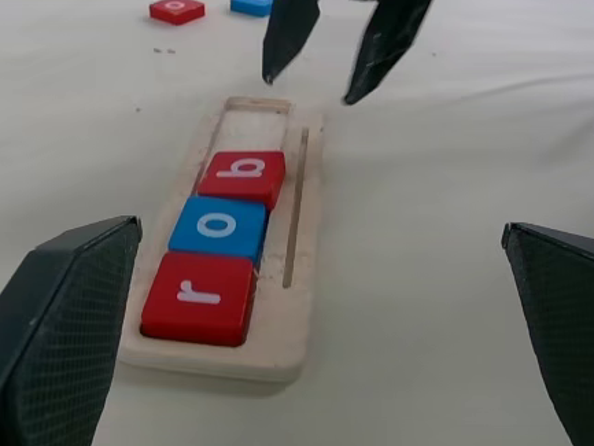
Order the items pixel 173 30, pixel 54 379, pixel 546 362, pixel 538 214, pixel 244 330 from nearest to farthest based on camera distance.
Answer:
pixel 54 379 < pixel 546 362 < pixel 244 330 < pixel 538 214 < pixel 173 30

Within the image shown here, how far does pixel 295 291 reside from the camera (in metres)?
0.190

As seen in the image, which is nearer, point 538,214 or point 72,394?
point 72,394

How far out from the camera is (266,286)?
19.1 cm

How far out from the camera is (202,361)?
6.55 inches

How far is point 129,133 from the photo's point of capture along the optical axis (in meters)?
0.274

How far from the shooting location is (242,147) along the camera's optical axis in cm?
26.2

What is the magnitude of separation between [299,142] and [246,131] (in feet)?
0.094

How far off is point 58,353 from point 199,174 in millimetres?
181

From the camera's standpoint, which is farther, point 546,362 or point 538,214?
point 538,214

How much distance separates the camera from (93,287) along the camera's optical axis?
0.254 feet

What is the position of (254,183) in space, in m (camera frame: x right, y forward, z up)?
(-0.018, 0.223, 0.016)

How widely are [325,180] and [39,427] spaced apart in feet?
0.662

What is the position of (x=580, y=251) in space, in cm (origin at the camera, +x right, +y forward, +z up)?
(4.2, 8.0, -0.4)

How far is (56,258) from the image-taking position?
0.242 ft

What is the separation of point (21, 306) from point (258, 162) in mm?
175

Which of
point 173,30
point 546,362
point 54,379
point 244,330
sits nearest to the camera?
point 54,379

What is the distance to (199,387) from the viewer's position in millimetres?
165

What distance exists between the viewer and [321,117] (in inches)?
11.34

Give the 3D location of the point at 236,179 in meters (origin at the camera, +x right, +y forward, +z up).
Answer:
(-0.025, 0.226, 0.018)

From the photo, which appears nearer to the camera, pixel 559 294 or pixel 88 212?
pixel 559 294

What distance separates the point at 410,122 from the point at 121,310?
0.237 m

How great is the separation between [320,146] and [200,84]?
0.331 ft
